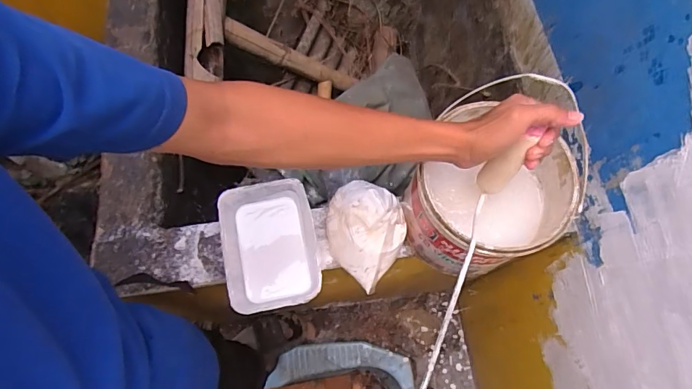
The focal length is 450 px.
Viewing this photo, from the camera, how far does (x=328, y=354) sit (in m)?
1.266

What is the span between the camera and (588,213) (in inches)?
24.88

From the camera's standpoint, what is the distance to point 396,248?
625 mm

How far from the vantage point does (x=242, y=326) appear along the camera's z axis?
1.240 meters

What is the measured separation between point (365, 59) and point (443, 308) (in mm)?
827

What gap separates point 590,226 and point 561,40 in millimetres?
273

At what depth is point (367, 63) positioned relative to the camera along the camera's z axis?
1.469 m

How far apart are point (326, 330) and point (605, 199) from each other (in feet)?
2.906

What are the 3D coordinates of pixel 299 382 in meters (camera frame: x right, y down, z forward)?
(-0.130, 0.524, 1.236)

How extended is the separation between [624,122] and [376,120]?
0.336m

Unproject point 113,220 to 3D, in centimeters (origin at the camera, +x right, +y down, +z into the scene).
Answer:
(-35.2, 3.9, 67.2)

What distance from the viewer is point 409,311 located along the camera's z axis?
4.282 feet

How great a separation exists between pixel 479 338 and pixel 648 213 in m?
0.695

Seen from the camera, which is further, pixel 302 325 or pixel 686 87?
pixel 302 325

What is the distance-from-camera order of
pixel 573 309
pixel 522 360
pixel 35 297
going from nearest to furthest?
pixel 35 297 < pixel 573 309 < pixel 522 360

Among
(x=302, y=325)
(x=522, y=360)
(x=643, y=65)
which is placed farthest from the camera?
(x=302, y=325)

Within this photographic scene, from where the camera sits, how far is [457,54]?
107.5 cm

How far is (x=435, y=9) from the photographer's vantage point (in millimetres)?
1163

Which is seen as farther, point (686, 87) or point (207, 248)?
point (207, 248)

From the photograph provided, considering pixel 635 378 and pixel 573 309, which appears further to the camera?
pixel 573 309

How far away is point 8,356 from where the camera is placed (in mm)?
262

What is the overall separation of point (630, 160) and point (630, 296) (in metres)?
0.176

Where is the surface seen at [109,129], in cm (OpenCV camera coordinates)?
(-14.7, -4.1, 27.8)
